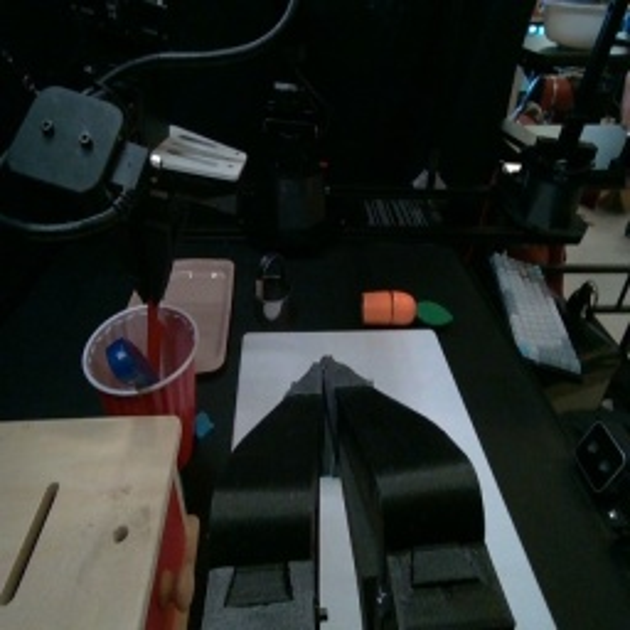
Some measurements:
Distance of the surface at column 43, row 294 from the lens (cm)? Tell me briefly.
62cm.
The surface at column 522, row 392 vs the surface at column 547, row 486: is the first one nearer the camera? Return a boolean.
false
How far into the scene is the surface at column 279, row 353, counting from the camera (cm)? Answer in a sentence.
It's 54cm away.
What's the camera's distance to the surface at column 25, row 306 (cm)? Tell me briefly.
Around 60cm.
